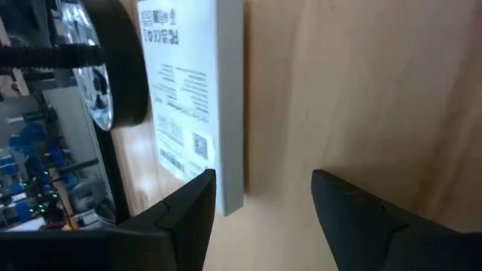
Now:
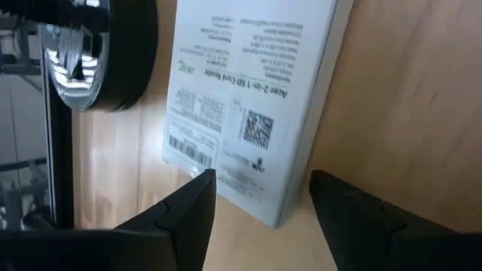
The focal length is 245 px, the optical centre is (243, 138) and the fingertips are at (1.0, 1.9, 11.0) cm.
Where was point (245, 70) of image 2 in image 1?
[185, 103]
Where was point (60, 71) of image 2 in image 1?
[89, 102]
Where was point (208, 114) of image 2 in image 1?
[176, 134]
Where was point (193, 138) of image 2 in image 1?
[171, 151]
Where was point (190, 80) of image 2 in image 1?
[162, 108]
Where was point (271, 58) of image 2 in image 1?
[196, 96]
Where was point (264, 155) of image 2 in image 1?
[207, 164]
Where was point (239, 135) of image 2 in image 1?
[193, 150]
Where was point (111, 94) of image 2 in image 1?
[124, 115]
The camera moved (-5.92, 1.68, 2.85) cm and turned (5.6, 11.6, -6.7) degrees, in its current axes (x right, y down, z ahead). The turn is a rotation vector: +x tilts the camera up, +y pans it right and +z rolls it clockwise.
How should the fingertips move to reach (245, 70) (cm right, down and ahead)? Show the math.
Match in image 1: (185, 103)
Lens distortion: small
Corrected for the turn = (185, 103) rotated by (-5.6, -11.6, 6.7) degrees = (134, 116)
Shift in x = 134 - 245 = -111 px
Pixels from centre = 134 - 243 = -109 px
Depth = (focal length * move right - pixels from centre * move ahead) / shift = (245 * (-5.92) - (-109) * 2.85) / (-111) = (-1450.4 - (-310.65)) / (-111) = -1139.75 / (-111) = 10.3 cm
Right of the camera = (x - centre x) * depth / focal length = (245 - 243) * 10.3 / 245 = 0.1 cm
Down from the camera = (y - centre y) * depth / focal length = (70 - 138) * 10.3 / 245 = -2.9 cm
From the fingertips = (right, down, depth) - fingertips = (0.1, -2.9, 10.3) - (1.0, 1.9, 11.0) = (-0.9, -4.8, -0.7) cm
Would the fingertips close on that exact spot? no
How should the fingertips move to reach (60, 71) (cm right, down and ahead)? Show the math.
Match in image 1: (89, 102)
Lens distortion: small
Corrected for the turn = (89, 102) rotated by (-5.6, -11.6, 6.7) degrees = (17, 99)
Shift in x = 17 - 60 = -43 px
Pixels from centre = 17 - 243 = -226 px
Depth = (focal length * move right - pixels from centre * move ahead) / shift = (245 * (-5.92) - (-226) * 2.85) / (-43) = (-1450.4 - (-644.1)) / (-43) = -806.3 / (-43) = 18.8 cm
Right of the camera = (x - centre x) * depth / focal length = (60 - 243) * 18.8 / 245 = -14.0 cm
Down from the camera = (y - centre y) * depth / focal length = (71 - 138) * 18.8 / 245 = -5.1 cm
From the fingertips = (right, down, depth) - fingertips = (-14.0, -5.1, 18.8) - (1.0, 1.9, 11.0) = (-15.0, -7.0, 7.8) cm
Would the fingertips close on that exact spot? no
